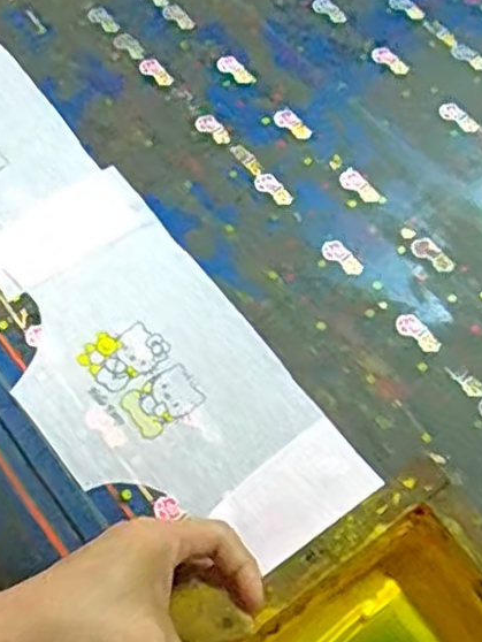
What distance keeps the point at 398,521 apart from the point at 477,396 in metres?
0.117

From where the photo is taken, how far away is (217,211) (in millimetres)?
586

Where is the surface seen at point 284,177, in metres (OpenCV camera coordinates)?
(0.033, -0.108, 0.605)

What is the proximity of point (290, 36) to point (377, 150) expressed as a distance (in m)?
0.141

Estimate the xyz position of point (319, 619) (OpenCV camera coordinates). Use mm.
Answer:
(45, 172, 454)

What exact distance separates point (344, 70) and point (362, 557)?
1.297 feet

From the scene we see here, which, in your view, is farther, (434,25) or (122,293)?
(434,25)

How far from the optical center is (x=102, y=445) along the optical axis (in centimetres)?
50.5

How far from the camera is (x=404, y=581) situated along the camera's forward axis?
461 mm

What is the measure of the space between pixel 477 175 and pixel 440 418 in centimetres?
19.7

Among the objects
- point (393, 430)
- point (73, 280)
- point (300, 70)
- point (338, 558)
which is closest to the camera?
point (338, 558)

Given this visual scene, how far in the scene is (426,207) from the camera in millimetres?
586

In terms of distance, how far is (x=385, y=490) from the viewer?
44.9 cm

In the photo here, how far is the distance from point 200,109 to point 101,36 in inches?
4.71

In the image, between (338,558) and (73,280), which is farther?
(73,280)

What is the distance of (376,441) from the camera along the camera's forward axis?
505mm

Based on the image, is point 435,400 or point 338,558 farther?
point 435,400

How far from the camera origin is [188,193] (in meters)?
0.590

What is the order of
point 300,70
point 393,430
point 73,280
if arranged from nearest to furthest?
point 393,430 → point 73,280 → point 300,70

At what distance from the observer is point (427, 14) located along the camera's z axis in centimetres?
68.3

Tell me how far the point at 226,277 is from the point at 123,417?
0.409ft

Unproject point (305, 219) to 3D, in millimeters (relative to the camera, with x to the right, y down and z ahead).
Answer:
(47, -75, 589)

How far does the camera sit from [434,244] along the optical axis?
571mm
